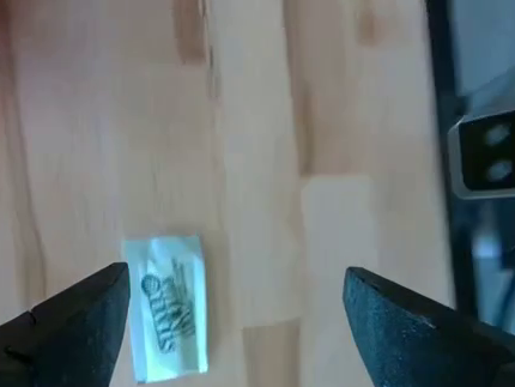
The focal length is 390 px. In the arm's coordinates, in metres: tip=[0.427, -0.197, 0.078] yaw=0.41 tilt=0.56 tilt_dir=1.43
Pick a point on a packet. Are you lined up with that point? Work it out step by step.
Packet: at (165, 262)
Going straight down, the gripper lands at: (181, 278)
Gap right in the picture ≈ -0.008 m
Gap up in the picture ≈ 0.008 m
Picture right, in the arm's axes = (cos(yaw), sin(yaw)) = (cos(0.41), sin(0.41)) = (0.917, 0.399)
Picture up, in the arm's axes = (-sin(yaw), cos(yaw)) = (-0.399, 0.917)
Move = gap right * picture right + gap up * picture up = -0.008 * (0.917, 0.399) + 0.008 * (-0.399, 0.917) = (-0.011, 0.004) m
New position = tip + move = (0.427, -0.197) + (-0.011, 0.004) = (0.416, -0.193) m
Distance to move = sqrt((-0.011)^2 + 0.004^2) = 0.012 m
Lined up (within 0.02 m)? 0.012 < 0.02, so yes
